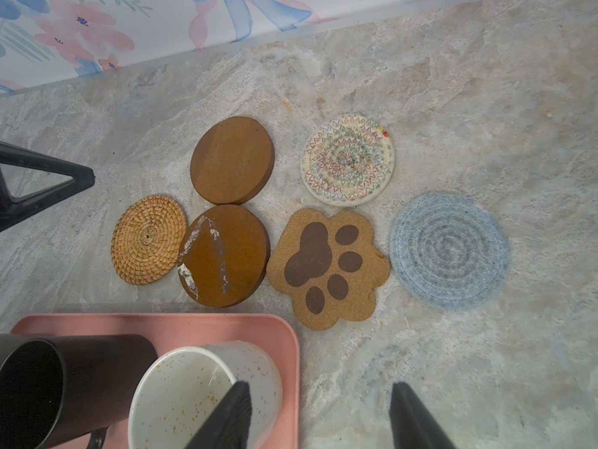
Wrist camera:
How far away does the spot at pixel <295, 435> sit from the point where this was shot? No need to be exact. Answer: Approximately 25 centimetres.
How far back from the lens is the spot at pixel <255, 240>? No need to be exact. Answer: Roughly 32 centimetres from the viewpoint.
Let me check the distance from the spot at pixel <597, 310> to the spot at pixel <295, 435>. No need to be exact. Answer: The distance is about 27 centimetres.
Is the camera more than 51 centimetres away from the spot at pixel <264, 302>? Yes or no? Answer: No.
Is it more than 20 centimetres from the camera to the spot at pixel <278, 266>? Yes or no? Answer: Yes.
